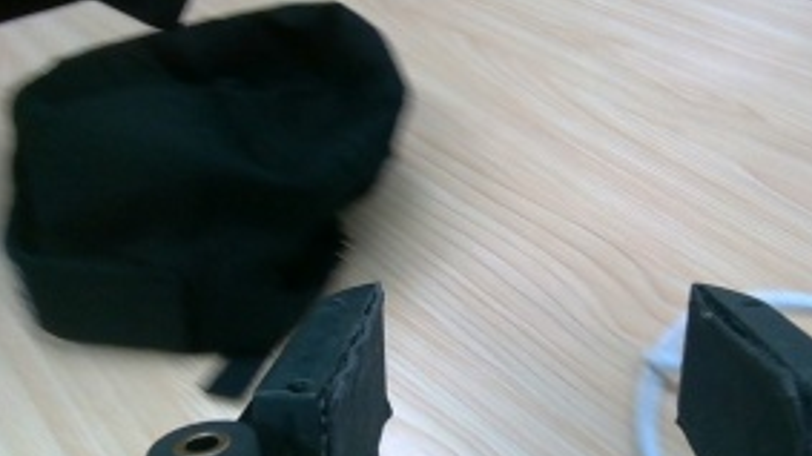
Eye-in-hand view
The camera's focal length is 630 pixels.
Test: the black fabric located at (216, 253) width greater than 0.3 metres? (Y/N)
N.
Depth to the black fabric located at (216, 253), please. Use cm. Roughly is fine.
About 22 centimetres.
